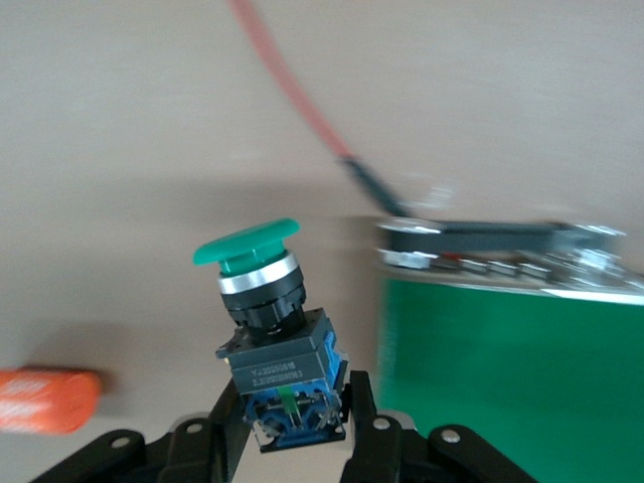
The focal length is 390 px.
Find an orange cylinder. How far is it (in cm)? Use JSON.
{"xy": [41, 401], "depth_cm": 29.9}
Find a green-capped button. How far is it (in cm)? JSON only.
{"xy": [247, 251], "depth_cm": 12.9}
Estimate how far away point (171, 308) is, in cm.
30.3
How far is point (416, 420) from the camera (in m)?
0.21
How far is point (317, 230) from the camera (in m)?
0.27
